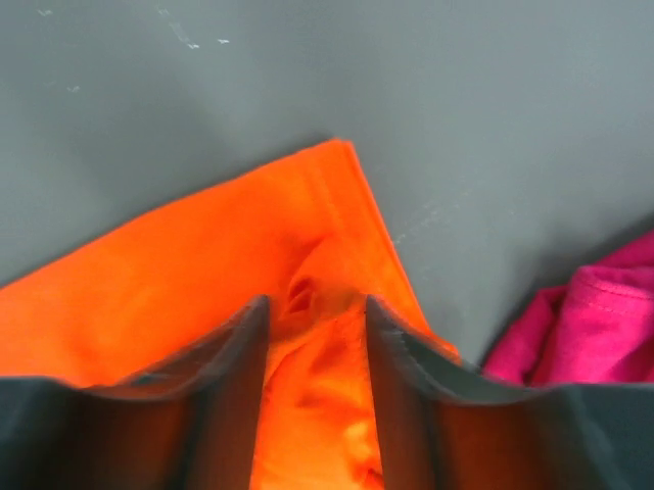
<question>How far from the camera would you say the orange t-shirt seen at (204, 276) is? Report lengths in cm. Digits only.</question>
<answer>17.2</answer>
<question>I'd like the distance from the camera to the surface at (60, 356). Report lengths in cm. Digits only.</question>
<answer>16.8</answer>
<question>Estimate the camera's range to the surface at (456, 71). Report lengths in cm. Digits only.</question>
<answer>17.1</answer>
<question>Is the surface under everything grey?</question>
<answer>Yes, it's grey.</answer>
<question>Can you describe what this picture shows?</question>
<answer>A gripper's two dark fingers are over a bright orange piece of fabric on a grey surface, with a crumpled magenta cloth off to the right.</answer>
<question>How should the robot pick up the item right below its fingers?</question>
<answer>Pinch a raised fold of the fabric and lift it slowly so it doesn't slip out.</answer>
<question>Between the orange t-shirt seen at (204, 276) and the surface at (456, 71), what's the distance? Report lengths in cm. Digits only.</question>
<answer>13.9</answer>
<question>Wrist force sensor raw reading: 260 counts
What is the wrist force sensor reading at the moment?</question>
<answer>260 counts</answer>
